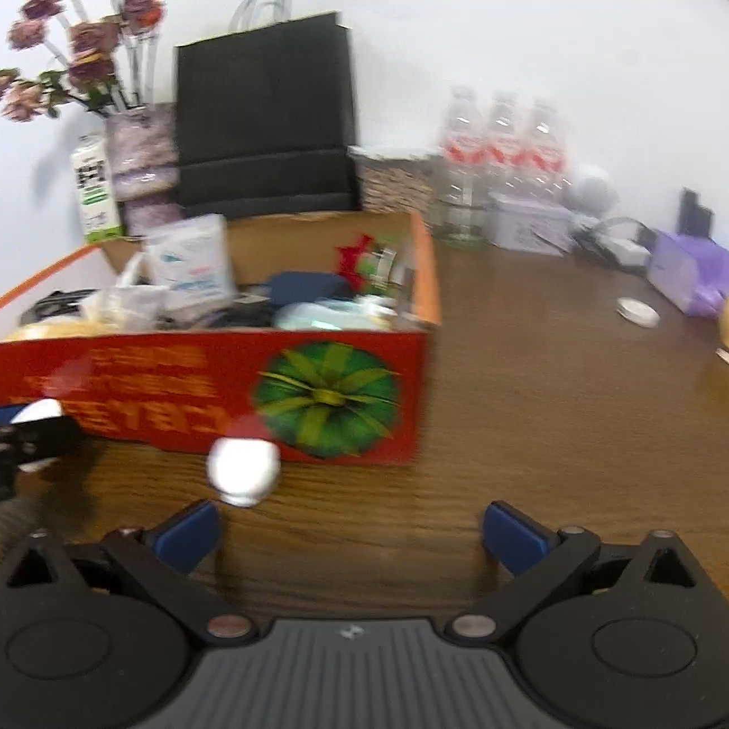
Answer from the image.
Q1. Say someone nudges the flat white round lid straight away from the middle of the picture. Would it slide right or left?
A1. Right.

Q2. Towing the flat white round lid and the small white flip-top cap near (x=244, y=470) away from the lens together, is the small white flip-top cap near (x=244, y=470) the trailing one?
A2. Yes.

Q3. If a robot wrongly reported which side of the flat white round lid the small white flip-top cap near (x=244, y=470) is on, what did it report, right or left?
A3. Right.

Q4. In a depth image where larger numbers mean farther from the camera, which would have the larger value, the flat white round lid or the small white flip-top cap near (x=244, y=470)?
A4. The flat white round lid.

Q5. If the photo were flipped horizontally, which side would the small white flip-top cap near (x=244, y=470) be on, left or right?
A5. Right.

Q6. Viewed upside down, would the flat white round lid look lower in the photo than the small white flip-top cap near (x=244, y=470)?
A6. Yes.

